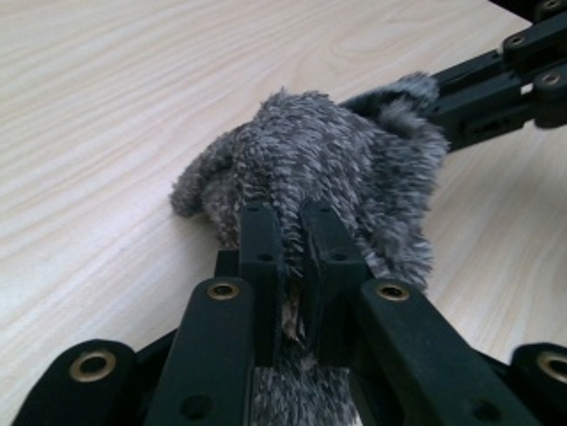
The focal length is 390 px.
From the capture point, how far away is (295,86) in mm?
260

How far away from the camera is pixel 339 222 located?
0.303 ft

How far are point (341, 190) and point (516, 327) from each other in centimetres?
14.0

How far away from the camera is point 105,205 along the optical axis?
17.7 centimetres

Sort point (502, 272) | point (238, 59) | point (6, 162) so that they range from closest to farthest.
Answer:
point (6, 162), point (502, 272), point (238, 59)

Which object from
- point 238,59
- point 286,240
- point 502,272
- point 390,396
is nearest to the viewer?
point 390,396

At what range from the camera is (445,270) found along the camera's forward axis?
20.1 centimetres

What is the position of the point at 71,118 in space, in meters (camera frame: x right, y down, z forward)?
(-0.116, -0.052, 0.201)

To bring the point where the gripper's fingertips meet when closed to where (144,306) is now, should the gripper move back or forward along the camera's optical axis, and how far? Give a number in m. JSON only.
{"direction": "forward", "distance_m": 0.041}

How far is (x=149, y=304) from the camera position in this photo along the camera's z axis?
0.511 feet

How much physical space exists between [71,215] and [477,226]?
21.3 cm

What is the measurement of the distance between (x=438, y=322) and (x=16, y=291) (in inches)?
6.13

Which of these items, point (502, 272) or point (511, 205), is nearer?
point (502, 272)

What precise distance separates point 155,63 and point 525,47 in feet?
0.655

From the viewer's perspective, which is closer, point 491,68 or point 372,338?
point 372,338

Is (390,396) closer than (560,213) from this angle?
Yes

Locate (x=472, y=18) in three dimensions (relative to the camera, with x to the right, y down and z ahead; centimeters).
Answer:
(17.9, -18.5, 38.0)

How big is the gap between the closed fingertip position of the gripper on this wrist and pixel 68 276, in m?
0.101

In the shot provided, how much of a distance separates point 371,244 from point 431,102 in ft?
0.272

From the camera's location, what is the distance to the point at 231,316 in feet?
0.209

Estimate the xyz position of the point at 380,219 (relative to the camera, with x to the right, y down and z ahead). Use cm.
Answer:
(2.7, 0.2, 11.0)

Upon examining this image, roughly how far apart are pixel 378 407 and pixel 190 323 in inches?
1.34

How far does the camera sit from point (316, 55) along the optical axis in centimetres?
28.6

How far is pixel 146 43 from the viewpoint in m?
0.252

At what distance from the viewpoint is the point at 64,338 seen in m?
0.141

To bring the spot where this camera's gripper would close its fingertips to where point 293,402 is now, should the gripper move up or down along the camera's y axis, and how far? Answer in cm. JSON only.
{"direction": "down", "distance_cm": 4.1}

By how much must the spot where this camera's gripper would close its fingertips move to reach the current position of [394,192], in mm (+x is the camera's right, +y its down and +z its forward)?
(32, -13, 0)
